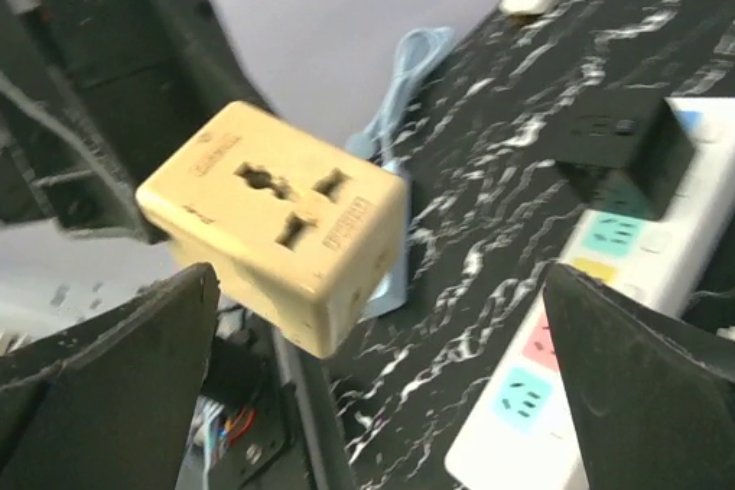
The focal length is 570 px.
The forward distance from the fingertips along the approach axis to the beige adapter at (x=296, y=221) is 1.4cm.
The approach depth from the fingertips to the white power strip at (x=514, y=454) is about 1.7cm.
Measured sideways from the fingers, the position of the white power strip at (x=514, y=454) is 7.7cm right.
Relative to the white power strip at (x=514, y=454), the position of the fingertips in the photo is higher.
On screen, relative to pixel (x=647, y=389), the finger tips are higher.
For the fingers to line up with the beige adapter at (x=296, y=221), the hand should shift 2.3cm left.
